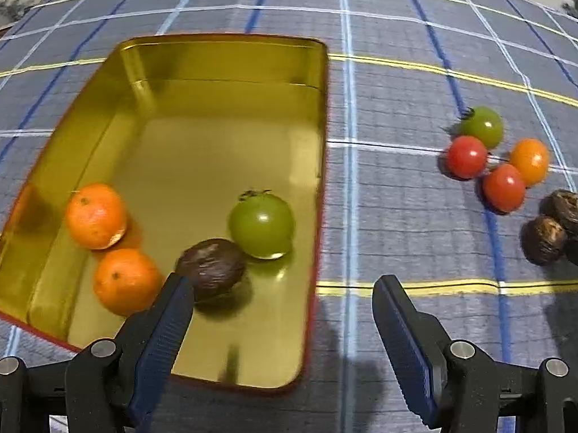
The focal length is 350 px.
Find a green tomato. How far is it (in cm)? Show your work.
Location: (262, 225)
Edge pixels: (261, 191), (261, 258)
Apparent size = 258 - 191 = 67 px
Real size ~ 3.6 cm
Distance from the camera = focal length * real size / apparent size = 350 * 3.6 / 67 = 18.8 cm
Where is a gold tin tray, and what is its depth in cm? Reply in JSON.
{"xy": [186, 122], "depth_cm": 26.3}
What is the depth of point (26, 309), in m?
0.167
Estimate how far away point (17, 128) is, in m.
0.272
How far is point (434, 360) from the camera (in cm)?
6.8
